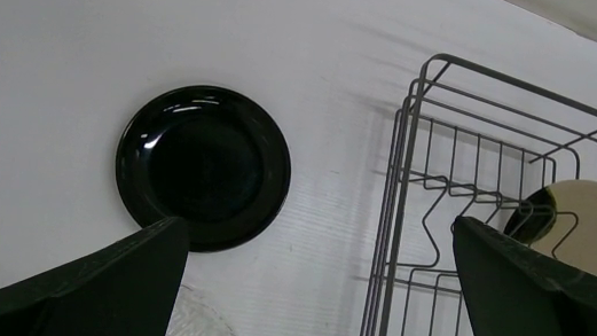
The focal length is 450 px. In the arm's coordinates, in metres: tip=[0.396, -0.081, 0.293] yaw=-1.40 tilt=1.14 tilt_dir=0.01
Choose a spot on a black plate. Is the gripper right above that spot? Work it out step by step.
Black plate: pixel (202, 154)
Where the gripper would land: (227, 260)
Error right in the picture ≈ -0.028 m
Error up in the picture ≈ 0.093 m
Picture right, in the arm's axes = (cos(yaw), sin(yaw)) = (cos(-1.40), sin(-1.40)) = (0.170, -0.985)
Picture up, in the arm's axes = (-sin(yaw), cos(yaw)) = (0.985, 0.170)
Move = error right × picture right + error up × picture up = -0.028 × (0.170, -0.985) + 0.093 × (0.985, 0.170) = (0.087, 0.043) m
Goal = tip + move = (0.396, -0.081) + (0.087, 0.043) = (0.483, -0.038) m
Length of the move = √(0.087² + 0.043²) = 0.097 m
Lined up (within 0.02 m)? 0.097 ≥ 0.02, so no
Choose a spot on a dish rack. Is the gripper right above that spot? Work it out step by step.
Dish rack: pixel (482, 137)
Where the gripper would land: (227, 260)
Error right in the picture ≈ 0.282 m
Error up in the picture ≈ 0.143 m
Picture right, in the arm's axes = (cos(yaw), sin(yaw)) = (cos(-1.40), sin(-1.40)) = (0.170, -0.985)
Picture up, in the arm's axes = (-sin(yaw), cos(yaw)) = (0.985, 0.170)
Move = error right × picture right + error up × picture up = 0.282 × (0.170, -0.985) + 0.143 × (0.985, 0.170) = (0.189, -0.253) m
Goal = tip + move = (0.396, -0.081) + (0.189, -0.253) = (0.585, -0.334) m
Length of the move = √(0.189² + (-0.253)²) = 0.316 m
Lined up (within 0.02 m)? 0.316 ≥ 0.02, so no
